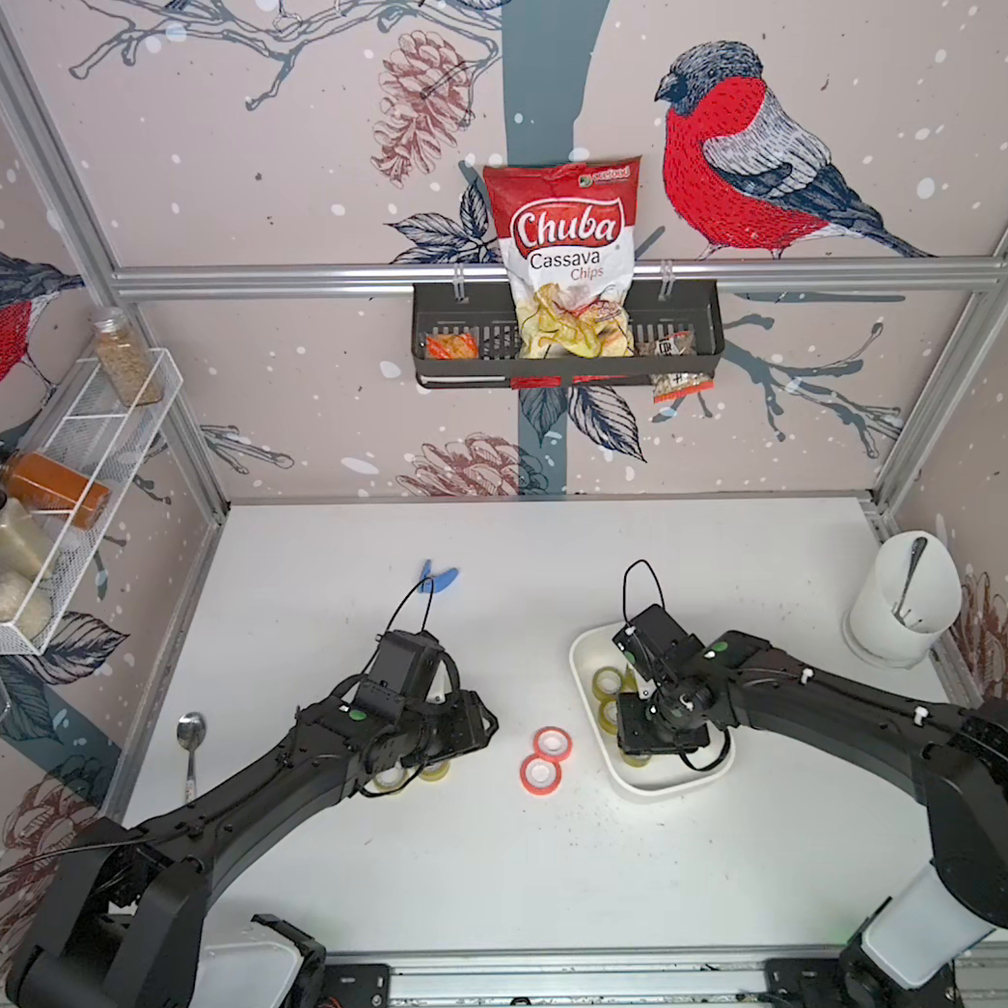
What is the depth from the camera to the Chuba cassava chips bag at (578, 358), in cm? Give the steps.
Physical span ≈ 13.6 cm
Edges: (525, 359), (631, 358)
Span in pixels = √((631 − 525)² + (359 − 358)²) = 106 px
Focal length ≈ 700 px
Distance from the camera = focal length × physical span / span in pixels = 700 × 13.6 / 106 = 89.8 cm
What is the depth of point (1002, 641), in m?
0.987
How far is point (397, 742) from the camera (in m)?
0.653
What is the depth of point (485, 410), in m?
1.144
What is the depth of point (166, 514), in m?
1.121
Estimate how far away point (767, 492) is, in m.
1.272
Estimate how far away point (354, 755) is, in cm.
59.5
